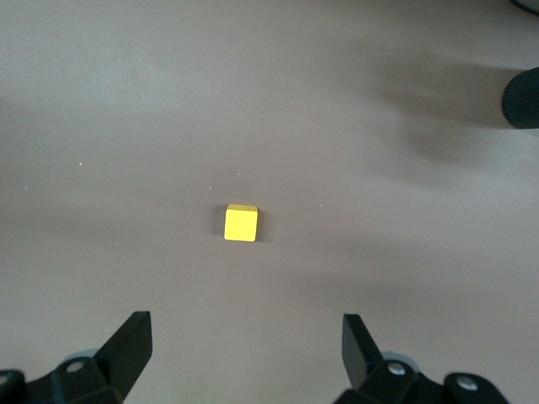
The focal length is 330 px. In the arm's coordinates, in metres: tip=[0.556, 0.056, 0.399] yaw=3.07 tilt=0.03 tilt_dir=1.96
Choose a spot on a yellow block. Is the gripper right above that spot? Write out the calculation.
Yellow block: pixel (242, 216)
Going straight down, the gripper lands at: (259, 204)
Offset right in the picture ≈ -0.028 m
Offset up in the picture ≈ -0.012 m
Picture right, in the arm's axes = (cos(yaw), sin(yaw)) = (cos(3.07), sin(3.07)) = (-0.997, 0.072)
Picture up, in the arm's axes = (-sin(yaw), cos(yaw)) = (-0.072, -0.997)
Move = offset right × picture right + offset up × picture up = -0.028 × (-0.997, 0.072) + (-0.012) × (-0.072, -0.997) = (0.029, 0.010) m
New position = tip + move = (0.556, 0.056) + (0.029, 0.010) = (0.585, 0.066) m
Distance to move = √(0.029² + 0.010²) = 0.031 m
Lined up (within 0.02 m)? 0.031 ≥ 0.02, so no
